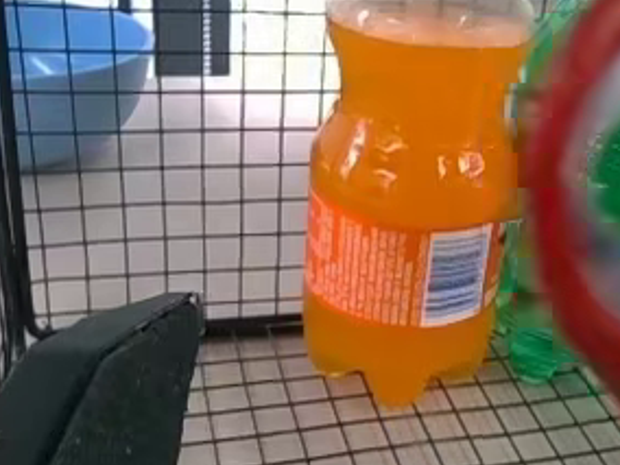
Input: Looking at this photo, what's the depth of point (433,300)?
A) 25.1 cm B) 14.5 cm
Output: A) 25.1 cm
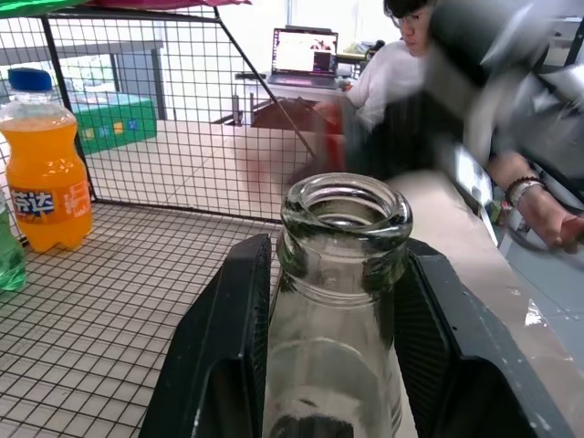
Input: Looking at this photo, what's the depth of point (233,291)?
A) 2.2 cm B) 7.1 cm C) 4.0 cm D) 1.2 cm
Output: B) 7.1 cm
